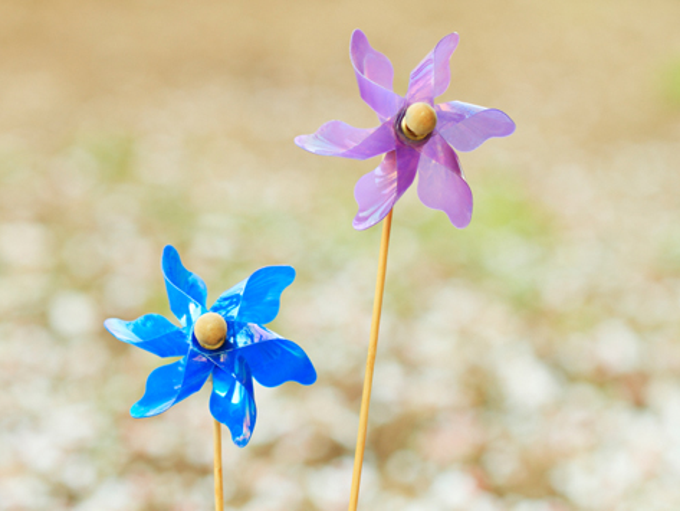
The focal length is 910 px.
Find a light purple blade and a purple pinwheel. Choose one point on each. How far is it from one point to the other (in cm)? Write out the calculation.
Light purple blade: pixel (350, 140), depth ≈ 37.0 cm
Purple pinwheel: pixel (410, 134), depth ≈ 37.1 cm
Gap in the image plane ≈ 2.5 cm
Depth gap = 37.1 − 37.0 = 0.1 cm
Distance = √(gap in the image plane² + depth gap²) = √(2.5² + 0.1²) = 2.5 cm
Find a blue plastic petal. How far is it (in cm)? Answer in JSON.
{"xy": [255, 295], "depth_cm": 38.6}
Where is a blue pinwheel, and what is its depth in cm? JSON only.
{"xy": [216, 344], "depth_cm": 37.1}
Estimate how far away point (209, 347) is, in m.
0.373
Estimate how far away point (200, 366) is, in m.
0.380
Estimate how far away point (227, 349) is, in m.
0.378
